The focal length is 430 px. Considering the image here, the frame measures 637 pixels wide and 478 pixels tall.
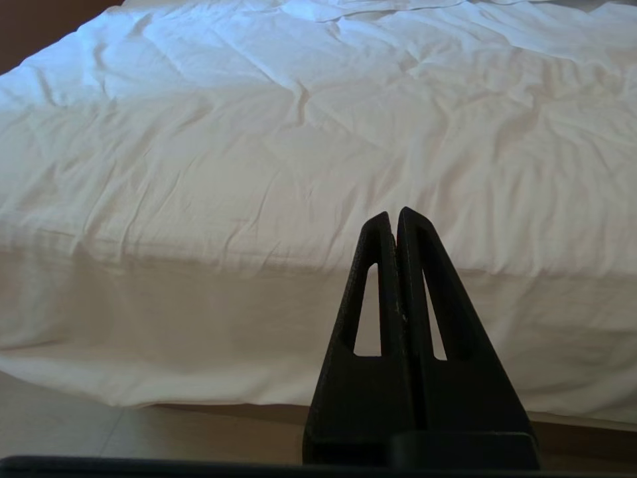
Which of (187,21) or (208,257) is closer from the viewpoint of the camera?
(208,257)

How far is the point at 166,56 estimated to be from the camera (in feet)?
2.335

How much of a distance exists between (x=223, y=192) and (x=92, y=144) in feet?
0.635

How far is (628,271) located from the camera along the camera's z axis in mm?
358

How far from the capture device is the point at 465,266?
0.384 m

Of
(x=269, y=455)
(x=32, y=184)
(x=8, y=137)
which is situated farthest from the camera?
(x=269, y=455)

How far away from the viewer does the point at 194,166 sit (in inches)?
19.02

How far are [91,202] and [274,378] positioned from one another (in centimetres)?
28.5

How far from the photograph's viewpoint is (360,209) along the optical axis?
0.419 metres

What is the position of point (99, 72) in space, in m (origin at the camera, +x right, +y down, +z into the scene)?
(-0.326, -0.250, 0.674)

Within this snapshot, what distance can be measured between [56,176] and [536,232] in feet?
1.672

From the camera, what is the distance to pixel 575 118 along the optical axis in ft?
1.607

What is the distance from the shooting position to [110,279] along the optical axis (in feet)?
1.569

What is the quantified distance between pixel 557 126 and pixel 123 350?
0.604 metres

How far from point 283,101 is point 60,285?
0.347 metres

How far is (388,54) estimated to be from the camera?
2.222ft

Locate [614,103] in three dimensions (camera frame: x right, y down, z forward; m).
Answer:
(0.376, -0.173, 0.512)

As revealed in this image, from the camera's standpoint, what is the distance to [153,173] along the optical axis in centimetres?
48.4

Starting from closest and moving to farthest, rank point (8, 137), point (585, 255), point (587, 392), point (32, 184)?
point (585, 255), point (587, 392), point (32, 184), point (8, 137)

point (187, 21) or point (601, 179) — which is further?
point (187, 21)

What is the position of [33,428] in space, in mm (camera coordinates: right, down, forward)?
(-562, 376, 890)

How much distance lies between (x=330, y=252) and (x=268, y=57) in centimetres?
42.9

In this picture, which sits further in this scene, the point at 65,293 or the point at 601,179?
the point at 65,293
